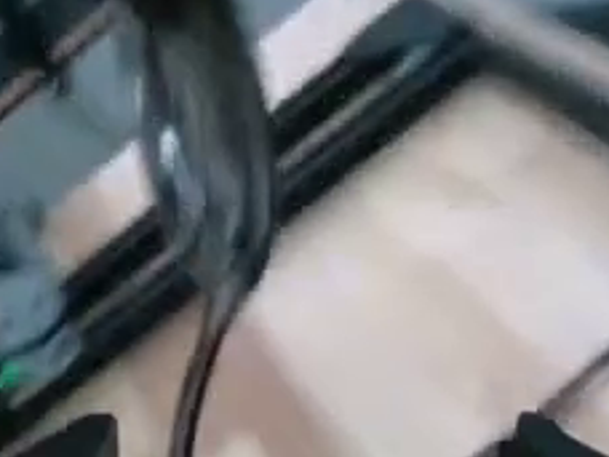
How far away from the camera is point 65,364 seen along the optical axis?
1.627ft

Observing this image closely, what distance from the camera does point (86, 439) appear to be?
0.091 m

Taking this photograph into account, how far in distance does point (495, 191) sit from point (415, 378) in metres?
0.112

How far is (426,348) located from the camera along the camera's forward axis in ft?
1.355

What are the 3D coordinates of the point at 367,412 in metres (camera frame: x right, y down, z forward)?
(0.029, 0.087, 0.404)

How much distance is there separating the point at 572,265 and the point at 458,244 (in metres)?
0.060

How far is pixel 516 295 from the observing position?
41.0cm

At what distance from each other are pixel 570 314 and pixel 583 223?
0.167 ft

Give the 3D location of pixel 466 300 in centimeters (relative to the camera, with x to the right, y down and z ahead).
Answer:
(7.6, 3.5, 42.0)

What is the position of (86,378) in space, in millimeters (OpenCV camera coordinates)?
(-130, 89, 503)

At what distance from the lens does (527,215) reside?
43.7 cm

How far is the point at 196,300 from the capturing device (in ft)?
1.663

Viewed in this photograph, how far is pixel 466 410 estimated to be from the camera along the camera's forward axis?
38.3 centimetres

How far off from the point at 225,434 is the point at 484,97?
23.5 cm

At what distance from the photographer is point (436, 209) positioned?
0.467m

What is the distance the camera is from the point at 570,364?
14.80 inches

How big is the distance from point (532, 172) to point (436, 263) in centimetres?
6.8
